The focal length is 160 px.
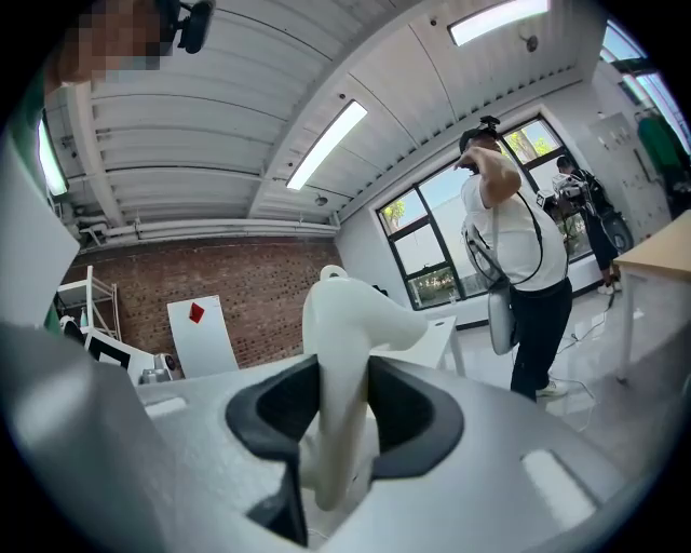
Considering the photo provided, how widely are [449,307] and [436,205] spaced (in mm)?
1691

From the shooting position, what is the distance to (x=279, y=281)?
2518 mm

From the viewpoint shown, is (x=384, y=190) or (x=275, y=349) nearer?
(x=275, y=349)

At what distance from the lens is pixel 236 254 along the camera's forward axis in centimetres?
216.1

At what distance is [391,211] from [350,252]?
1191 millimetres

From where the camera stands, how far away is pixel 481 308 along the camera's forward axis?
1.97 metres

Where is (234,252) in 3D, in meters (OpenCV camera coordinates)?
(-1.709, -0.390, 2.144)

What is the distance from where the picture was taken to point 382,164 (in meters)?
2.28

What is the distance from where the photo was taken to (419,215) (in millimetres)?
2640

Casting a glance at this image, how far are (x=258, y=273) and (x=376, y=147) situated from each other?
2.52m

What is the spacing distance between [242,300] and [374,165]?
2.84m

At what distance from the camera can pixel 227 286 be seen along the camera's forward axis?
194.7cm

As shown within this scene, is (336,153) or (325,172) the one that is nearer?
(336,153)

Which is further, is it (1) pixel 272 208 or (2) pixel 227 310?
(1) pixel 272 208

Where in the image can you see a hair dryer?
[343,323]

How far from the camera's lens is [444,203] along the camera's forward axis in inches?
91.38

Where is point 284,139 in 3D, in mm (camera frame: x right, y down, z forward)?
(-613, -1327, 1224)

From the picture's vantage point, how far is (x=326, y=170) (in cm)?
207.0
